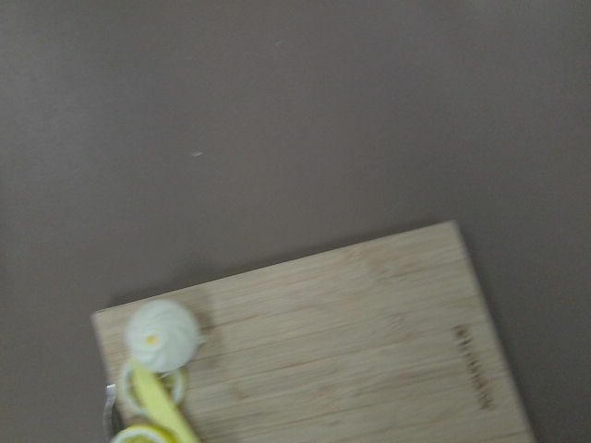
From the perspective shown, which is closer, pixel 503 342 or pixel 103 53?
pixel 503 342

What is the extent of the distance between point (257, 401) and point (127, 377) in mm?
116

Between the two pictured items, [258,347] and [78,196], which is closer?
[258,347]

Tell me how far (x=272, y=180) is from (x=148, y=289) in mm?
156

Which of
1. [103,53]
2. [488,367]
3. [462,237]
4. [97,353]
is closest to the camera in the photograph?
[488,367]

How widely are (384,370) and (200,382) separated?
159 millimetres

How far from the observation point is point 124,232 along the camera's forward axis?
41.3cm

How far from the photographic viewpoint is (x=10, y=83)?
0.45m

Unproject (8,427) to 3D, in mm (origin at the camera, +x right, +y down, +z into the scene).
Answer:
(-277, 197, 411)

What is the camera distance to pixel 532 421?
35.2 centimetres

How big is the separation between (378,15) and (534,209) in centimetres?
22.5

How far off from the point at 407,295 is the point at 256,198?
160 mm

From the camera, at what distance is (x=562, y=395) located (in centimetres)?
35.1

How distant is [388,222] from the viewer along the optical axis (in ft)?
1.25

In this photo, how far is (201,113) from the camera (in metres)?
0.41

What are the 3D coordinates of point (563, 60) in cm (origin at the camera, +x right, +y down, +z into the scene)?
(23.1, -14.1, 36.9)

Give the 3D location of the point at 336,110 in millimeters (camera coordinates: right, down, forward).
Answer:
(38, -105, 397)

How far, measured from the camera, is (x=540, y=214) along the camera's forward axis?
36.6 centimetres

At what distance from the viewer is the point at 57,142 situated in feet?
1.42

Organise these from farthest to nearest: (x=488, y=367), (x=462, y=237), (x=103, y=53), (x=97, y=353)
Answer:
(x=103, y=53) > (x=97, y=353) > (x=462, y=237) > (x=488, y=367)

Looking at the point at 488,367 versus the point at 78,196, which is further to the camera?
the point at 78,196

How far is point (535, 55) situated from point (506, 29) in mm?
35

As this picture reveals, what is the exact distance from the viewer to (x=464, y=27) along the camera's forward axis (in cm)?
38.8
